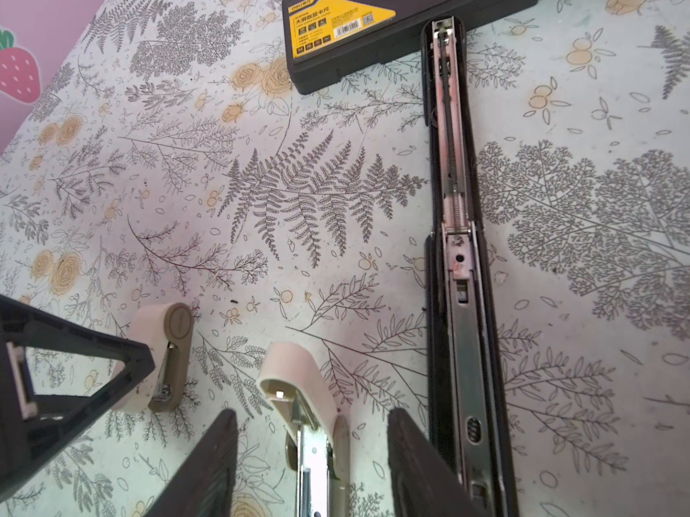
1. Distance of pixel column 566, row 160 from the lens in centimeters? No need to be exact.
I'd estimate 20cm.
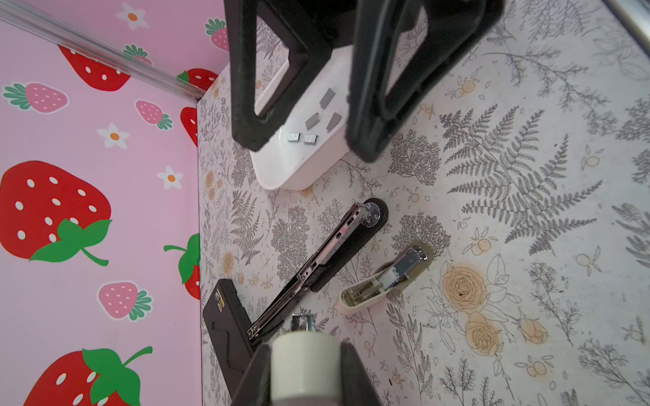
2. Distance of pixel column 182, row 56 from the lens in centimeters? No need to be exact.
I'd estimate 73cm.
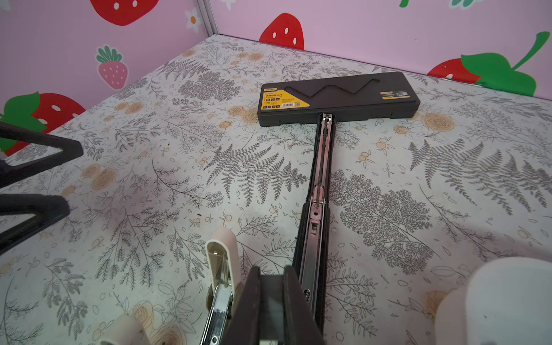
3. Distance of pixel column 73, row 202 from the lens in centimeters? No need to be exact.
I'd estimate 29cm.
